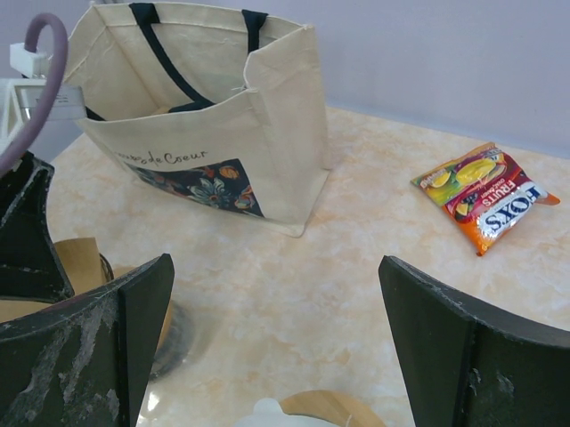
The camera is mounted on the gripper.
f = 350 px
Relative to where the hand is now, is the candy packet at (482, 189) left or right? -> Confirmed: right.
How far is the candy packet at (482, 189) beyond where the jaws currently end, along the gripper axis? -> About 251 mm along the axis.
